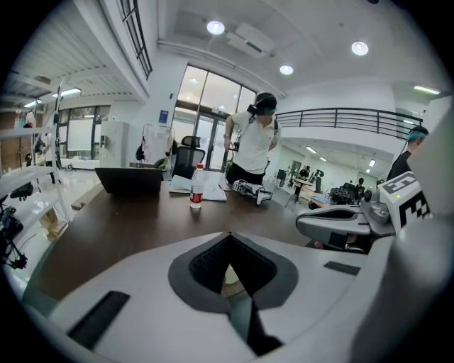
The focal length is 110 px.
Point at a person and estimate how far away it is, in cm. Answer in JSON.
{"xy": [252, 142], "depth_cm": 95.8}
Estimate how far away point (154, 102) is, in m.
2.642
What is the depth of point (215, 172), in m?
4.598
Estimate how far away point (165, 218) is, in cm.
39.6
